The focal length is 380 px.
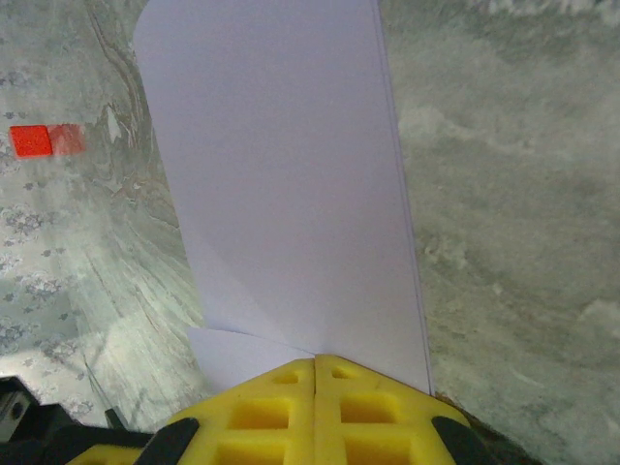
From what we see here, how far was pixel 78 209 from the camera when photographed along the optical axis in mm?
342

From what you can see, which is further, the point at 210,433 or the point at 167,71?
the point at 167,71

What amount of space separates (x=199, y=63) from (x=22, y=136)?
367 millimetres

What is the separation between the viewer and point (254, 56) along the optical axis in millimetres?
89

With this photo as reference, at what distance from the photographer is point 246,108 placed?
9.6cm

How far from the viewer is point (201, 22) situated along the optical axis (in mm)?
104

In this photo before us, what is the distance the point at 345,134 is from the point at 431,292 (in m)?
0.033

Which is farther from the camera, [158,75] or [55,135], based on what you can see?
[55,135]

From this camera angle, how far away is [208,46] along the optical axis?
10.4cm

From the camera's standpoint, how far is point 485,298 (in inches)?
2.29

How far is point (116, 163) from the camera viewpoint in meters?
0.205

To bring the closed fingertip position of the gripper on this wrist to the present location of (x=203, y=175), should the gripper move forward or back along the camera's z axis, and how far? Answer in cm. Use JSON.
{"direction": "forward", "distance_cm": 3.0}

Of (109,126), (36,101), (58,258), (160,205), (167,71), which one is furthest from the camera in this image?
(58,258)

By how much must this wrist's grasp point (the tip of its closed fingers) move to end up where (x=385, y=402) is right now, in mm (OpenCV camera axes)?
(13, -3, -22)

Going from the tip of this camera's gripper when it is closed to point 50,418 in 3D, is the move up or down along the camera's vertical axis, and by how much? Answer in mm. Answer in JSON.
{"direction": "down", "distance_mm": 41}

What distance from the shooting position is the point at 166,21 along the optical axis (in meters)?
0.119

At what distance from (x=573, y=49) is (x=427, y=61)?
0.063 ft

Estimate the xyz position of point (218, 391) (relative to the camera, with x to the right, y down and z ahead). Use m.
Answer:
(-0.040, 0.068, 0.162)

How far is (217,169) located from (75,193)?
292mm

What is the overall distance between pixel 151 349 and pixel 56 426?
0.294ft

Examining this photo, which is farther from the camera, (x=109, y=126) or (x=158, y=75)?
(x=109, y=126)

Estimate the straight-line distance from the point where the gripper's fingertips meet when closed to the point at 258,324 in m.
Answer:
0.031

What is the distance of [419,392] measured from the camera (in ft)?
0.235

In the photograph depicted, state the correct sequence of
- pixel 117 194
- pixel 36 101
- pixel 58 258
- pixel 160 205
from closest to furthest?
pixel 160 205 → pixel 117 194 → pixel 36 101 → pixel 58 258

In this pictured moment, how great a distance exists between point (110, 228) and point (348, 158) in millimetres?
230

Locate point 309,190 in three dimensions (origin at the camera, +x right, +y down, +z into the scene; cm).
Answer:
(0.0, -0.9, 8.4)

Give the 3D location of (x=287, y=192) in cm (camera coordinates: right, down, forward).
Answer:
(-0.6, -1.0, 9.0)
